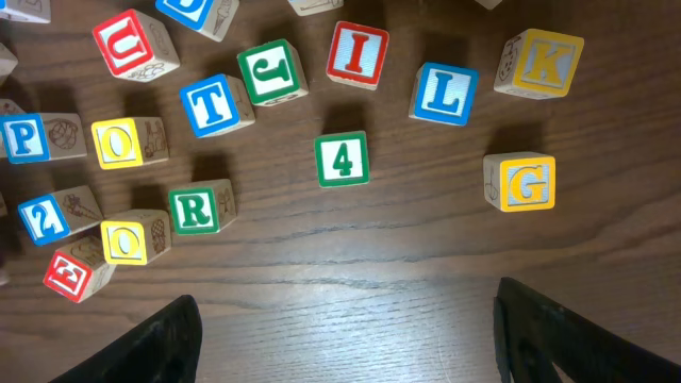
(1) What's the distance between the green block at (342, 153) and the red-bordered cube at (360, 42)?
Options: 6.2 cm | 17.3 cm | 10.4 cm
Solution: 6.2 cm
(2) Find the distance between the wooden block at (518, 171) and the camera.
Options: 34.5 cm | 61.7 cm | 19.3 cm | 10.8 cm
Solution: 19.3 cm
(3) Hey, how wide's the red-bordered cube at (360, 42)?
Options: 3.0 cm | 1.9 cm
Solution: 3.0 cm
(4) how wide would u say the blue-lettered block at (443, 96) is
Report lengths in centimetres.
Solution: 3.3 cm
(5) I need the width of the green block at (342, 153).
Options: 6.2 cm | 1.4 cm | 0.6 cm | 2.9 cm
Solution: 2.9 cm
